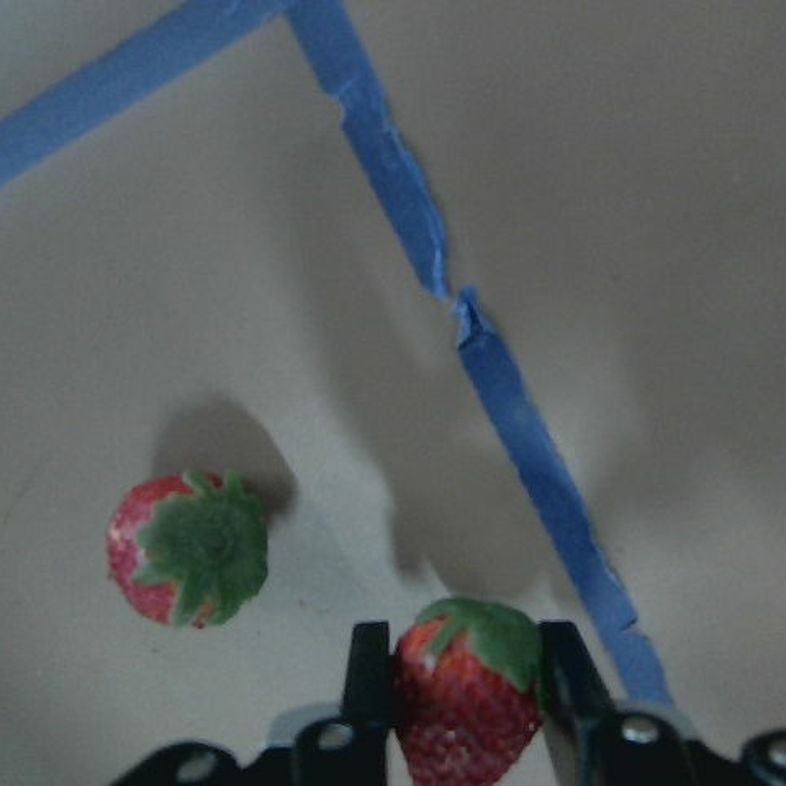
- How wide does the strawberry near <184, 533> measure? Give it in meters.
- Around 0.032 m, I'd say.
